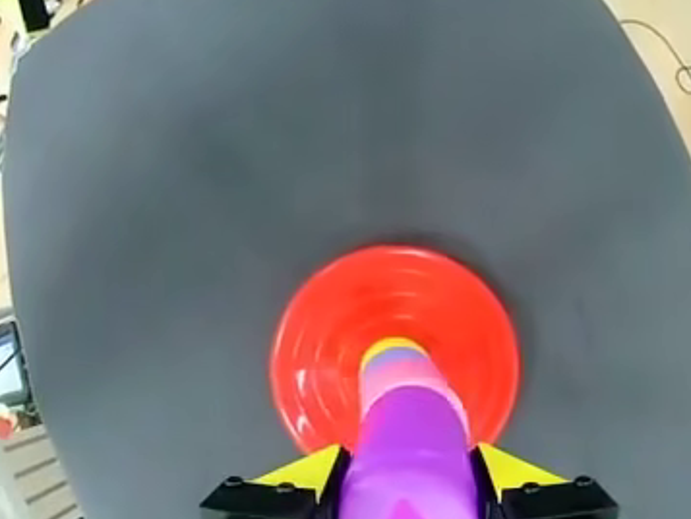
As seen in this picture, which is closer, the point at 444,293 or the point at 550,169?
the point at 444,293

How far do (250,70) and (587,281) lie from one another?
12.78 inches

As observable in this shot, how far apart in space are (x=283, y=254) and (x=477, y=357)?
6.01 inches

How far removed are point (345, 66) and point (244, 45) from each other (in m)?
0.099

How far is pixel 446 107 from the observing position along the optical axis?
0.983ft

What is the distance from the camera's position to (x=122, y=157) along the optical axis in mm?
324

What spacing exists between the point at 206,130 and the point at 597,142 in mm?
322

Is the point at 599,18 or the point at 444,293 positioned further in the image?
the point at 599,18

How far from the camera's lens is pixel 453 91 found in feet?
0.988

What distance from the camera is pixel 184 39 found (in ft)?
1.105

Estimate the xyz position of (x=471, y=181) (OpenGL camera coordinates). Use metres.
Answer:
(0.091, 0.059, -0.289)

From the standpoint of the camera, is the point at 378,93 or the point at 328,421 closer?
the point at 328,421

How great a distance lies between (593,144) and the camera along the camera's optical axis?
0.284 metres

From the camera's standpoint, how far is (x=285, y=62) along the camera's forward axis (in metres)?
0.319

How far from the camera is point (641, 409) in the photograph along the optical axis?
0.815ft

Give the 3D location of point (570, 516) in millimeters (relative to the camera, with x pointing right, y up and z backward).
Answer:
(42, -50, -60)

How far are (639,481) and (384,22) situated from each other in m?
0.456

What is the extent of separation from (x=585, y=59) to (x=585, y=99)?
1.91 inches

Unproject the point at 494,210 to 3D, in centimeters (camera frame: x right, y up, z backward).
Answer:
(10.7, 3.8, -28.4)

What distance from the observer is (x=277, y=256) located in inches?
11.65

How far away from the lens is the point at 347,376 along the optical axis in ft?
0.839
